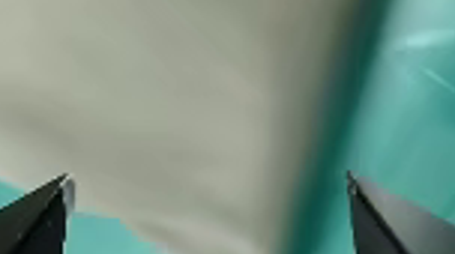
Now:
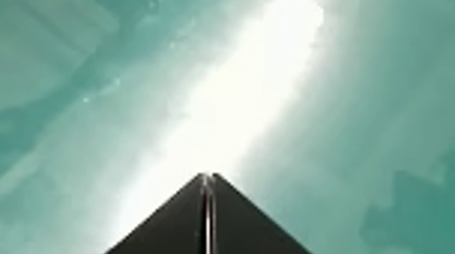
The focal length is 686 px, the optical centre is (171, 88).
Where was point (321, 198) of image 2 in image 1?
out of view
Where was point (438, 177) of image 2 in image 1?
out of view
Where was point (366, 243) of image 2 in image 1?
out of view
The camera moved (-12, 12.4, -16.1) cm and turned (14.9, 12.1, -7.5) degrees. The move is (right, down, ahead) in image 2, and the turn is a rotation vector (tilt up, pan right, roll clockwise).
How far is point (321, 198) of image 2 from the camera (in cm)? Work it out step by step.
Match in image 1: out of view, so can't triangulate
Depth by eye: about 39.1 cm
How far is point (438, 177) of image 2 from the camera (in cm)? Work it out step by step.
Match in image 1: out of view, so can't triangulate
Depth by eye: about 37.3 cm
